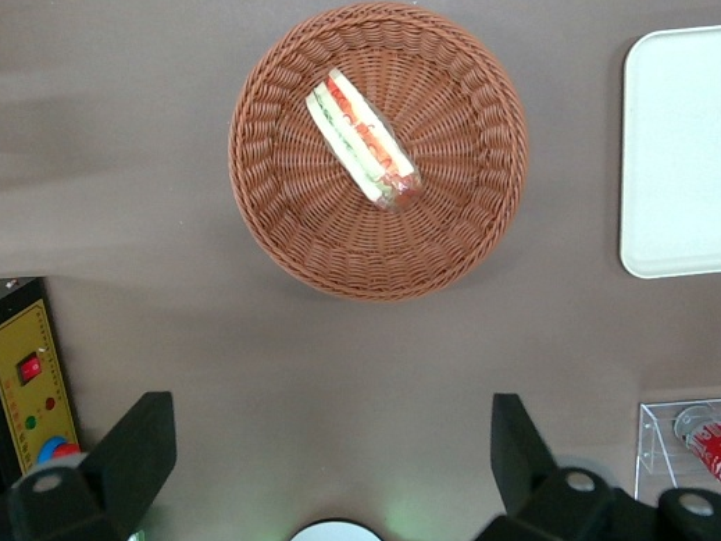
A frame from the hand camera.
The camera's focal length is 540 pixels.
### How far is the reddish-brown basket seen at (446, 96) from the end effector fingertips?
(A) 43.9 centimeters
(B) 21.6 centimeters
A

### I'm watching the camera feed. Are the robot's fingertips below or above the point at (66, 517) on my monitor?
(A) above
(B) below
A

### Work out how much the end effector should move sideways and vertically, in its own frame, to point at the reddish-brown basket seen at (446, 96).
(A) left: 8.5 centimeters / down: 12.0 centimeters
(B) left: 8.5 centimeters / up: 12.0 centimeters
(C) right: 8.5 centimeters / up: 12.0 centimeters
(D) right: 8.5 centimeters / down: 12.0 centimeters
C

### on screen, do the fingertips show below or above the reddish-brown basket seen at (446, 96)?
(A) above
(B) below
B

